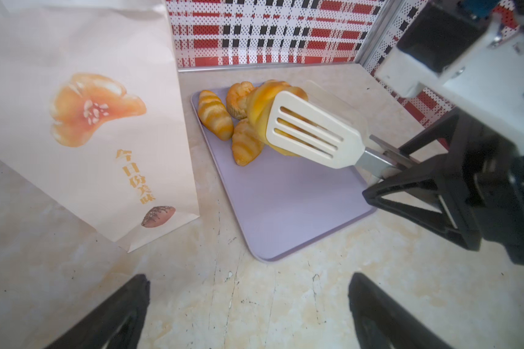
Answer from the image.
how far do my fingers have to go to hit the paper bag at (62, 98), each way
101 mm left, 69 mm up, 56 mm forward.
